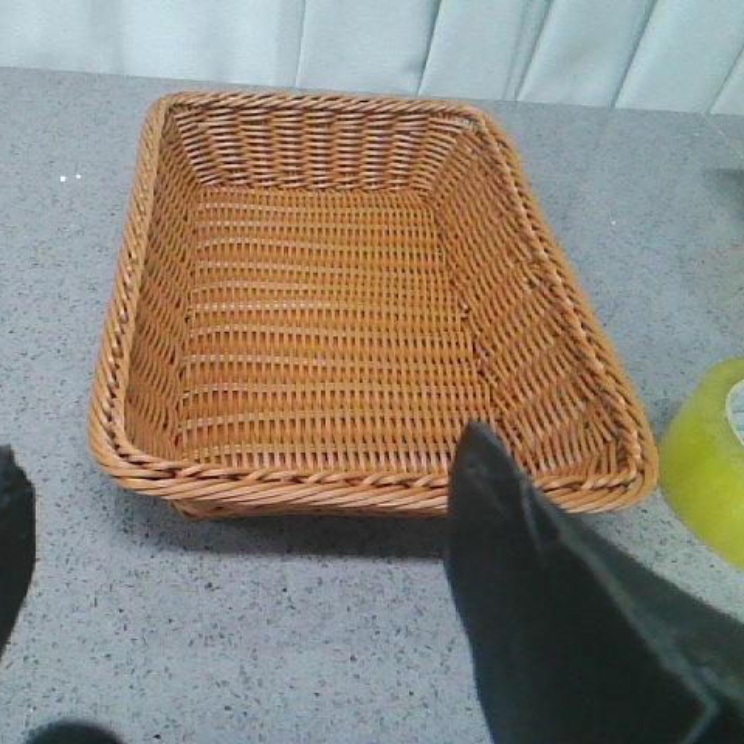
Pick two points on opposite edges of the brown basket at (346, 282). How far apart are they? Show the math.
Physical size ≈ 24.0 cm
Edge pixels: (110, 305), (586, 305)
Size in the image = 586 - 110 = 476 px
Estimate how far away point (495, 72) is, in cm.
69.5
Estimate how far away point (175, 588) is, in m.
0.331
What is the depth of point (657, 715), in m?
0.069
